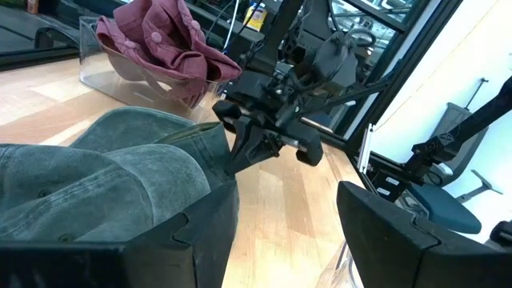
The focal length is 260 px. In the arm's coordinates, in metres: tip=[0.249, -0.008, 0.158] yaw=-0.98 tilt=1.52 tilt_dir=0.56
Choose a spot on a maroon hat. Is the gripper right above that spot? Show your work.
Maroon hat: pixel (155, 34)
Going straight down, the gripper lands: below the picture
Error right in the picture ≈ -0.194 m
Error up in the picture ≈ 0.383 m
Picture right, in the arm's axes = (cos(yaw), sin(yaw)) = (cos(-0.98), sin(-0.98)) = (0.557, -0.830)
Picture up, in the arm's axes = (-sin(yaw), cos(yaw)) = (0.830, 0.557)
Move = error right · picture right + error up · picture up = -0.194 · (0.557, -0.830) + 0.383 · (0.830, 0.557) = (0.210, 0.374) m
Target = tip + move = (0.249, -0.008) + (0.210, 0.374) = (0.459, 0.366) m
Length of the move = √(0.210² + 0.374²) = 0.429 m
Lined up (within 0.02 m)? 0.429 ≥ 0.02, so no
